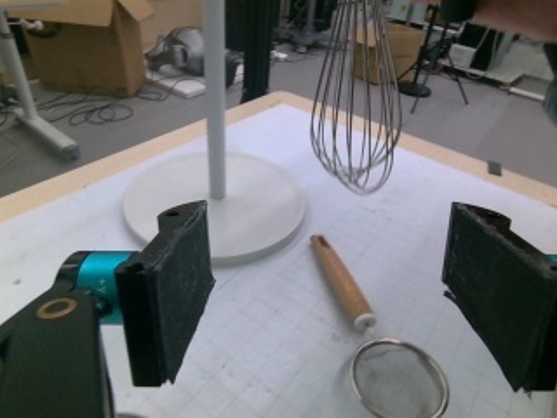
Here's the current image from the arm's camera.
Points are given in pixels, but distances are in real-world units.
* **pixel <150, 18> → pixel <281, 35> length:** 130 cm
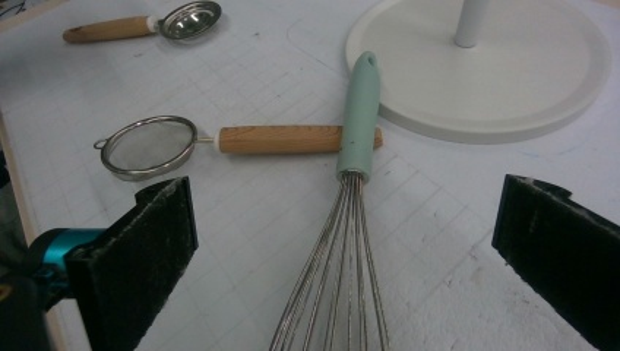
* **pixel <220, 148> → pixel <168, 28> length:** 22 cm
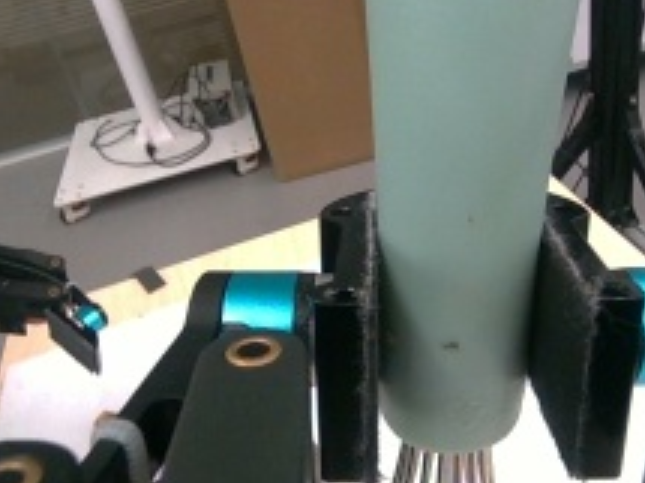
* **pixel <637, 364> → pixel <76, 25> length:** 269 cm
